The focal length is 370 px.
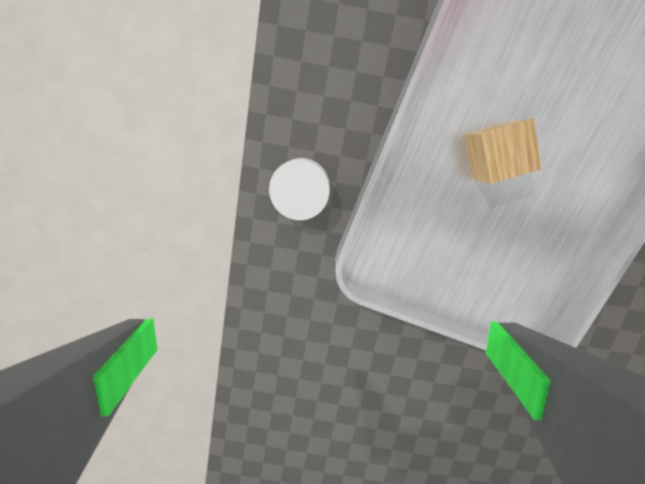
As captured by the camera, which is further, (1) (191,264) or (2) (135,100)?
(1) (191,264)

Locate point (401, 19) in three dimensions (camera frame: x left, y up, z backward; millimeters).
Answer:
(-61, 170, -280)

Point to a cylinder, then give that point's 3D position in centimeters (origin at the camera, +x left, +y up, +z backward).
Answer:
(299, 189), at (1.8, 4.1, -28.6)

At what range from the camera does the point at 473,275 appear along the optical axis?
1.082ft

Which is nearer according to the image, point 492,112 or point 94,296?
point 492,112

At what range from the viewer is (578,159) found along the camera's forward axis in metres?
0.30

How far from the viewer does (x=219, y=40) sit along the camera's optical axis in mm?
835

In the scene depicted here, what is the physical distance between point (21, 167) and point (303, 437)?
1.00 m

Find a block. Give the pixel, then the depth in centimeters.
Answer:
(503, 151), 26.5 centimeters

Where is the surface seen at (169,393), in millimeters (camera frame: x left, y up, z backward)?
(457, -454, -1092)

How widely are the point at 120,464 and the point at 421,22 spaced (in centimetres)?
144.3

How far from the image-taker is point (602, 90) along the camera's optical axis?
286mm

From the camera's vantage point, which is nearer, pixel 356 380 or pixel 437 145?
pixel 437 145

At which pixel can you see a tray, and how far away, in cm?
(524, 225), 31.6 cm

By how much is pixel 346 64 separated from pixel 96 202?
889mm

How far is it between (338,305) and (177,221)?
730 mm

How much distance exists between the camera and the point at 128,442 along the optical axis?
114.3 cm

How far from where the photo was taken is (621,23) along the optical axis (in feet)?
0.90

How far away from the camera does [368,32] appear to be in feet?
0.93

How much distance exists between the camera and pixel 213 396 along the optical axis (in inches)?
42.95
